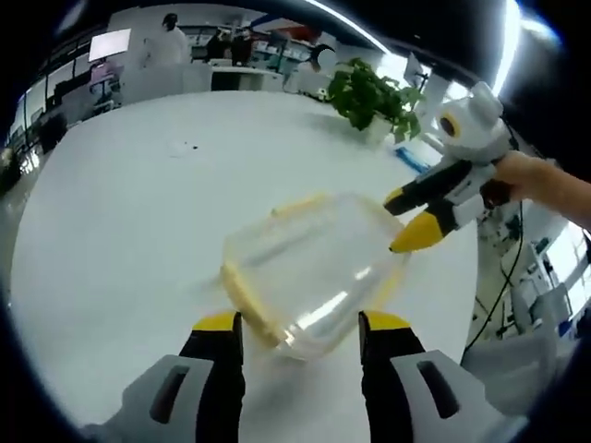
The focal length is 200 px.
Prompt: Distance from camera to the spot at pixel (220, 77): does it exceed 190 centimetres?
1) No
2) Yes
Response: 2)

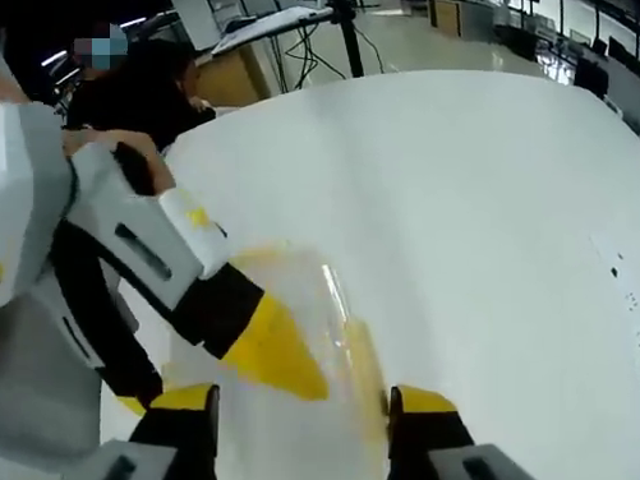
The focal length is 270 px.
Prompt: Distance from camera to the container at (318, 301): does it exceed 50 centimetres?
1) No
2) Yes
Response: 1)

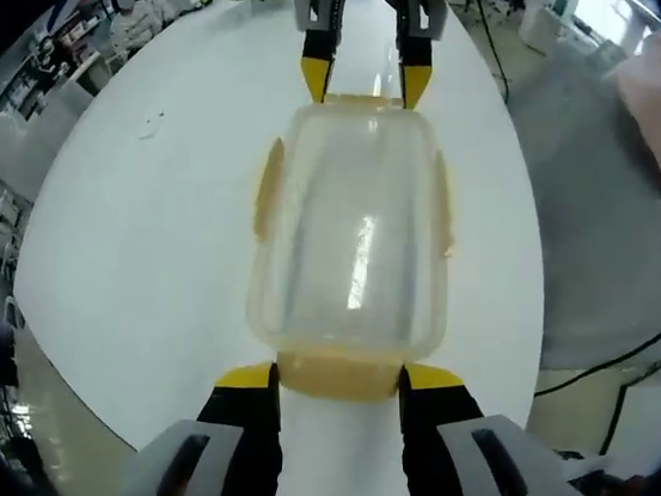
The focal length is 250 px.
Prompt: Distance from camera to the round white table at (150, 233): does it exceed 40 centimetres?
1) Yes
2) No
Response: 2)

